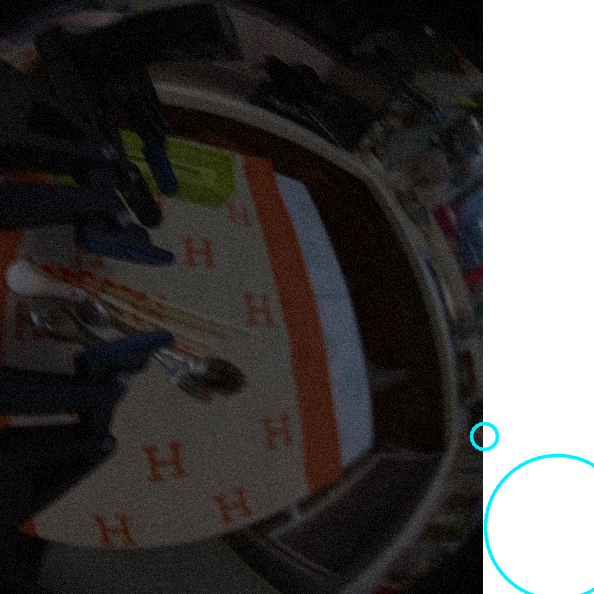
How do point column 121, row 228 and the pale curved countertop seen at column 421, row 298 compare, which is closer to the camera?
point column 121, row 228

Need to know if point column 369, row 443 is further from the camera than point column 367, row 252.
no

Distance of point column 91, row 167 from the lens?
6.1 cm

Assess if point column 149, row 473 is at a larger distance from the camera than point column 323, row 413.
no

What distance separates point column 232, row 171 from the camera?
35.3 cm

